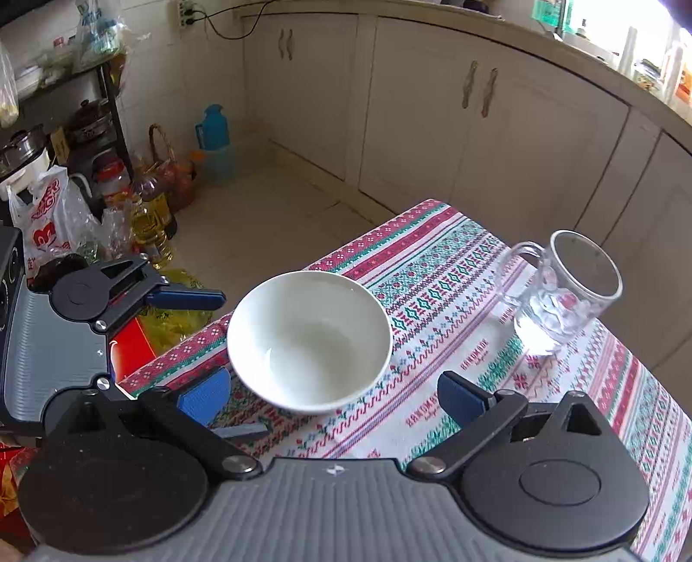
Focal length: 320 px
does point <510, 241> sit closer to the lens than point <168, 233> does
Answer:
Yes.
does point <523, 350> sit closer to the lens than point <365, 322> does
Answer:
No.
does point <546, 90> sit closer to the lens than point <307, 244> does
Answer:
Yes.
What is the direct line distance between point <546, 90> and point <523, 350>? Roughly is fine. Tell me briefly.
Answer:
Roughly 65 cm in a straight line.
